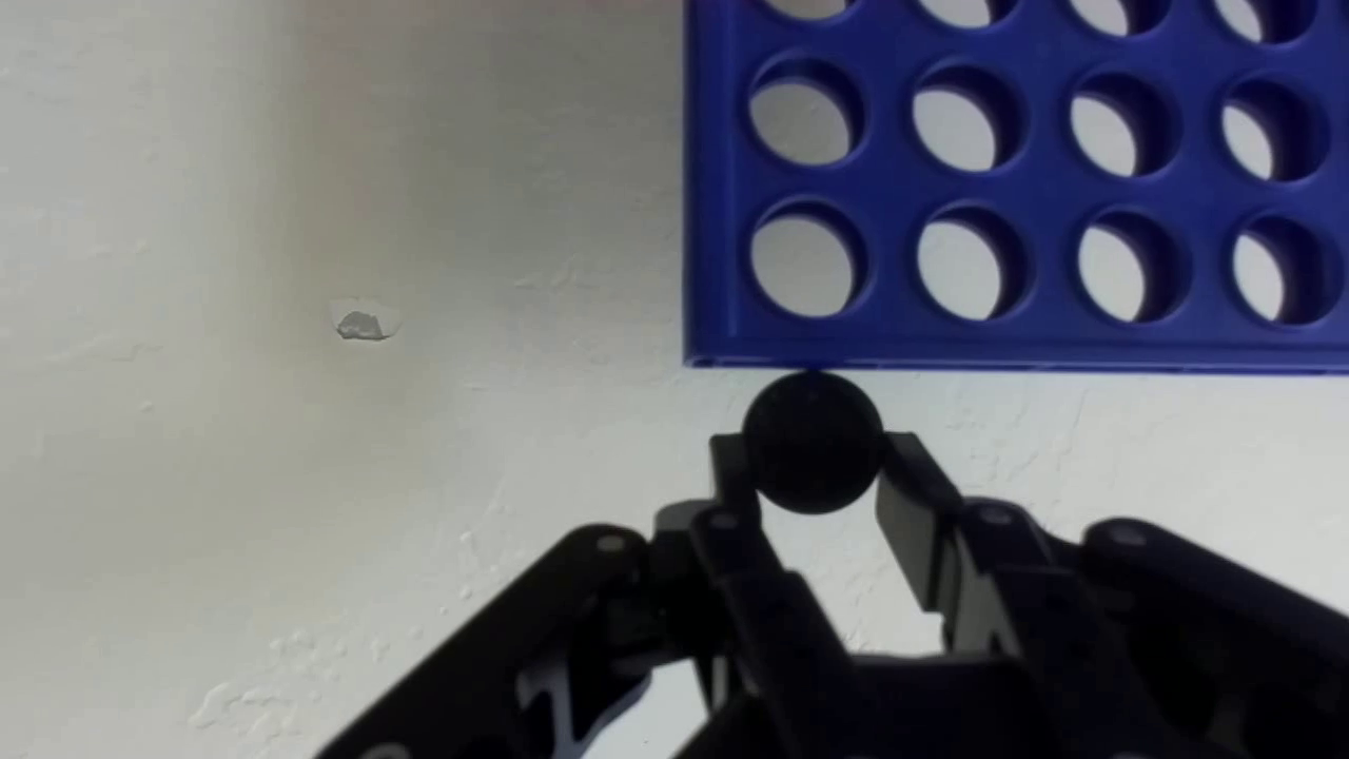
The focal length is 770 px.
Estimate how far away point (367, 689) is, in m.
0.219
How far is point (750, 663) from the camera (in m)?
0.087
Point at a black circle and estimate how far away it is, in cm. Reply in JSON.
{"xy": [813, 420], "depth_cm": 16.5}
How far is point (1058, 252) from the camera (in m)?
0.159
